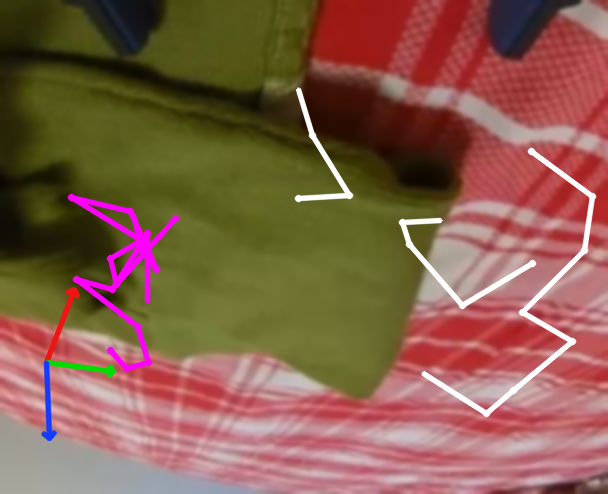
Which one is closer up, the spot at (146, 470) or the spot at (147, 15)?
The spot at (147, 15)
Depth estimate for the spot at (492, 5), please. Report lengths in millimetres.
90mm
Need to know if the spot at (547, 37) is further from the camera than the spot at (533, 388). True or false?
False
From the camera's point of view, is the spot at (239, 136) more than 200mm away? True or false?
False
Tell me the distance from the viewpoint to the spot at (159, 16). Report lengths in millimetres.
98mm
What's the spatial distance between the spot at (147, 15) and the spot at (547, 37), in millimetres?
100mm
